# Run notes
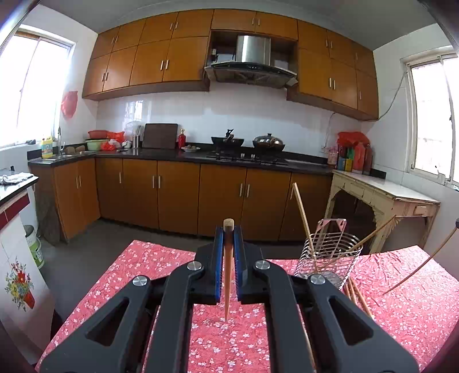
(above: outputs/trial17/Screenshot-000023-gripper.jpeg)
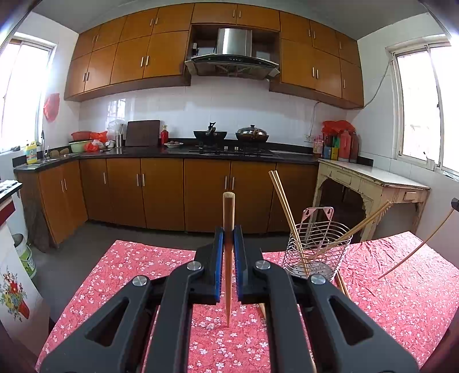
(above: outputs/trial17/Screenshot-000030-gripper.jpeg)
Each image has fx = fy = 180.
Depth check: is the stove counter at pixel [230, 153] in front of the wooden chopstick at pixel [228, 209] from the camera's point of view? Nope
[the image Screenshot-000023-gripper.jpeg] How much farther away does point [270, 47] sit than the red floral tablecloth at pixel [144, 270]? 0.98 meters
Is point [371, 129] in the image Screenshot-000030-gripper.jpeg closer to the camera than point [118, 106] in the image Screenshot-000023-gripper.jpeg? Yep
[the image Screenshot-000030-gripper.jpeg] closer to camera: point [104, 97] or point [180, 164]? Point [180, 164]
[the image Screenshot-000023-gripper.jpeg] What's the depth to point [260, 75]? 1.37 meters
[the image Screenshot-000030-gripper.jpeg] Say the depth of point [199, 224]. 1.49 meters
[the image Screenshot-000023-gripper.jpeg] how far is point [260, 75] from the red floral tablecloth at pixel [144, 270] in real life 1.66 meters
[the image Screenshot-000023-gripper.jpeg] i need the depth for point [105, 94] 1.46 meters
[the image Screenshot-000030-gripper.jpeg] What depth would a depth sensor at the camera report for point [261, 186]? 1.42 meters
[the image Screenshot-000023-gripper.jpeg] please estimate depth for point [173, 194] 1.43 meters
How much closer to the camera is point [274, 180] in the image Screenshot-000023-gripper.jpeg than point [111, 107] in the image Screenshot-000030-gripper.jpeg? 0.24 meters
